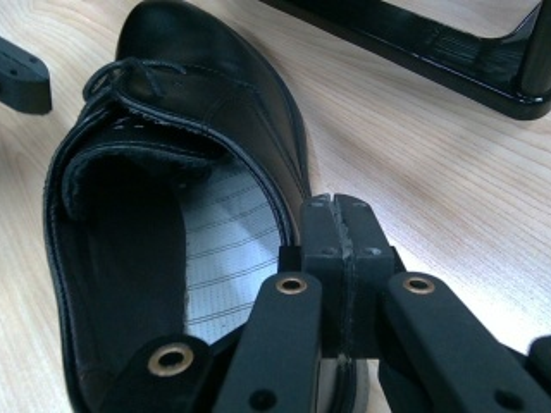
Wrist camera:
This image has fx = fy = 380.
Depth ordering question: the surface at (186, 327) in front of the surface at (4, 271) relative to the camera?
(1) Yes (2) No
(1) Yes
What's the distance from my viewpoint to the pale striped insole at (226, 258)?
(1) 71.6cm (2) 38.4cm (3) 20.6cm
(3) 20.6cm
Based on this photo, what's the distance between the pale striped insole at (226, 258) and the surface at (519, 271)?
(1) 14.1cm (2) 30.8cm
(1) 14.1cm
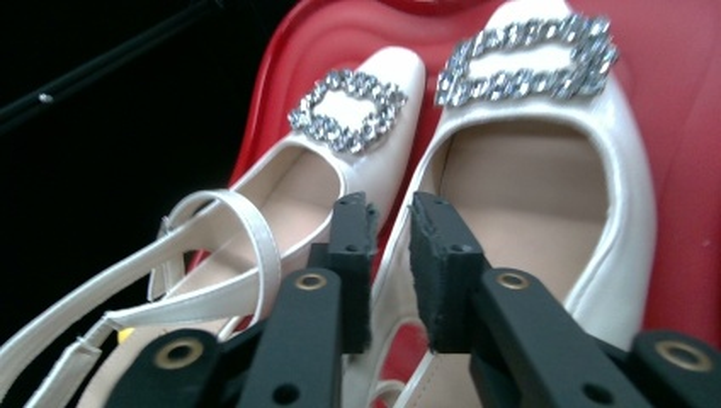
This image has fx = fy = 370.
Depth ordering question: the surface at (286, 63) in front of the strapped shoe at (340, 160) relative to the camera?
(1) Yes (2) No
(2) No
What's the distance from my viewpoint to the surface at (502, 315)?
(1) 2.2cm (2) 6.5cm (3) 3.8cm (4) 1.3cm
(2) 6.5cm
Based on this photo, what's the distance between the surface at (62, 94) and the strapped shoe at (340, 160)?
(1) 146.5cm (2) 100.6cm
(2) 100.6cm
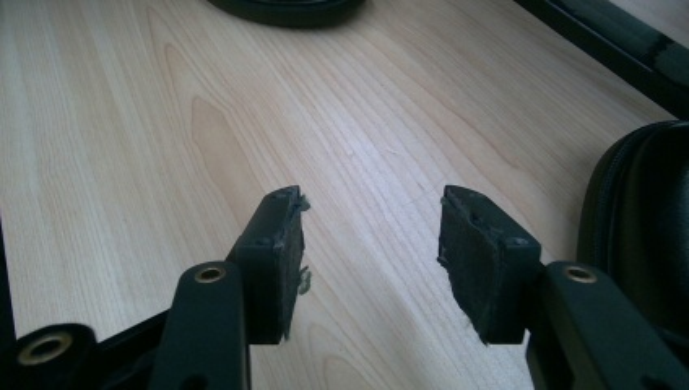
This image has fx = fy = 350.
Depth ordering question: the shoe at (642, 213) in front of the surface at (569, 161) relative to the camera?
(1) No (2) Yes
(2) Yes
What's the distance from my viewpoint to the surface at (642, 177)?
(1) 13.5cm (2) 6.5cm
(1) 13.5cm
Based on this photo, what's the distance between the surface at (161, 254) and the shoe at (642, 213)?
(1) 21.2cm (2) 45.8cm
(1) 21.2cm
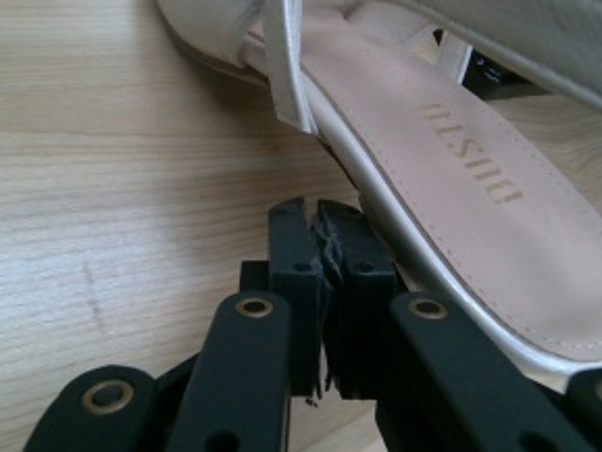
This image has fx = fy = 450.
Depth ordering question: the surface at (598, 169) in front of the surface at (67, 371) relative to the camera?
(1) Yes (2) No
(2) No
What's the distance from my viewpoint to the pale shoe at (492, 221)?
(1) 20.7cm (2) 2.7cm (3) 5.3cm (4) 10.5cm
(4) 10.5cm
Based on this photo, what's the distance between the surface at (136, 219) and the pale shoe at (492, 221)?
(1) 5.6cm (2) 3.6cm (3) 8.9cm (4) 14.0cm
(3) 8.9cm
